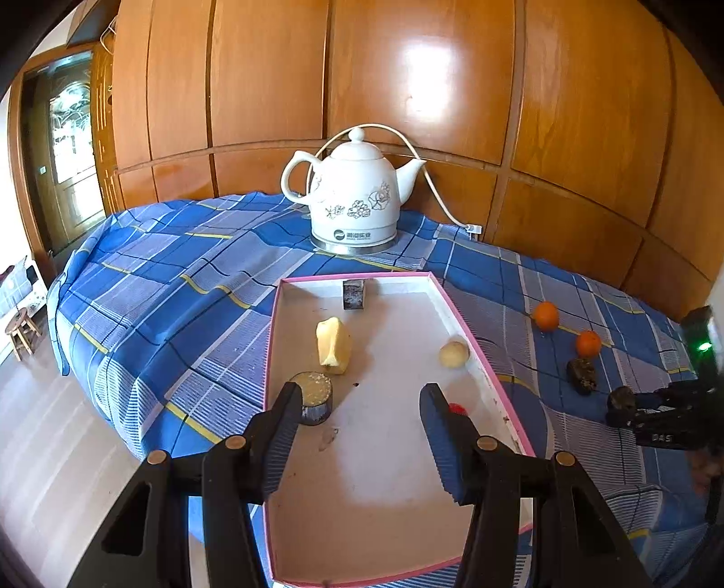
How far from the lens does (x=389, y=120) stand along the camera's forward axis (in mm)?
453

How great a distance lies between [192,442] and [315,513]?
0.117 metres

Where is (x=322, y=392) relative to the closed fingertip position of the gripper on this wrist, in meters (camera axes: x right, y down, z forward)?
(-0.028, 0.023, 0.071)

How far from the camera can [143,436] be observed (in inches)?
6.85

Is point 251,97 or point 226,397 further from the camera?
point 251,97

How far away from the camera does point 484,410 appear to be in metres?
0.217

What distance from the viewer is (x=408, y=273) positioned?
13.31 inches

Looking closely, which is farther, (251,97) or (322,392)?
(251,97)

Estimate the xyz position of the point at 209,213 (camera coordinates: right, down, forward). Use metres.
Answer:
(-0.380, -0.259, 0.595)

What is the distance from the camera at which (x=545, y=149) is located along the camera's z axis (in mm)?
370

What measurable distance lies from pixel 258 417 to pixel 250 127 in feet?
2.385

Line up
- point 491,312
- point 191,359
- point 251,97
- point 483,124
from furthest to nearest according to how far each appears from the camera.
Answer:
point 251,97, point 483,124, point 491,312, point 191,359

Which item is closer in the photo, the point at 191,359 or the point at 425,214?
the point at 191,359

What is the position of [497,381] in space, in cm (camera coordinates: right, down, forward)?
(11.7, 5.6, 21.2)

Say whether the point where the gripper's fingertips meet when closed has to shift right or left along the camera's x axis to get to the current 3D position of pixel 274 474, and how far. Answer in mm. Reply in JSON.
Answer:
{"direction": "left", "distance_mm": 26}

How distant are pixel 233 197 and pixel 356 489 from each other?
0.744m

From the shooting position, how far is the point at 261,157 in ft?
1.951

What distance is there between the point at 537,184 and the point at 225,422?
620mm

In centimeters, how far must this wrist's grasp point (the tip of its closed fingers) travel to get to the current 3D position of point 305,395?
8.2

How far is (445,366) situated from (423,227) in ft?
1.202

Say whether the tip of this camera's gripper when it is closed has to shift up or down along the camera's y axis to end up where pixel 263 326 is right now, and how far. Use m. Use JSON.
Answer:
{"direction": "up", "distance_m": 0.023}

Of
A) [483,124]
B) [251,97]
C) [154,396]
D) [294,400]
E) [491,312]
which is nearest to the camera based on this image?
[294,400]

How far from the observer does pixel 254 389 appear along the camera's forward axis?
0.758ft

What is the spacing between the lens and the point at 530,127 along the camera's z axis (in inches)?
14.03

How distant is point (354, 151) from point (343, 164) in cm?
2.9

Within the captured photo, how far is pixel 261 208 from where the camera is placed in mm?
603

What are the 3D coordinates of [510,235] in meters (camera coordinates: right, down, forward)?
(0.317, -0.168, 0.508)
